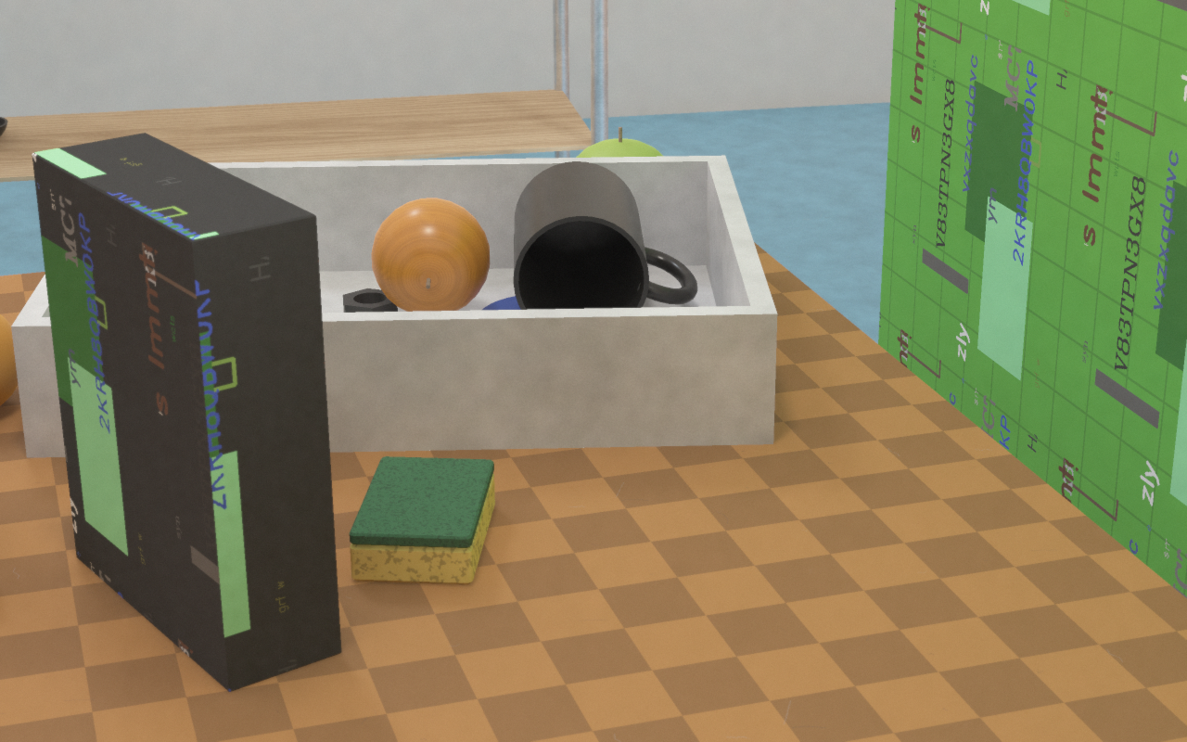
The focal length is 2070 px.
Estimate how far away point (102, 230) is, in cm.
87.4
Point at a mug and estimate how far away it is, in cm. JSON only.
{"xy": [585, 248], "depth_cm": 133.0}
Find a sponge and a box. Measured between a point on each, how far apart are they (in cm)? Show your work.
Sponge: at (423, 520), depth ~ 97.4 cm
Box: at (194, 401), depth ~ 83.7 cm
Difference in the image plane ~ 10.0 cm
Depth difference = 97.4 - 83.7 = 13.7 cm
Distance = sqrt(difference in the image plane**2 + depth difference**2) = sqrt(10.0**2 + 13.7**2) = 17.0 cm
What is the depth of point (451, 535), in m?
0.96
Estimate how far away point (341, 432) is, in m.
1.11
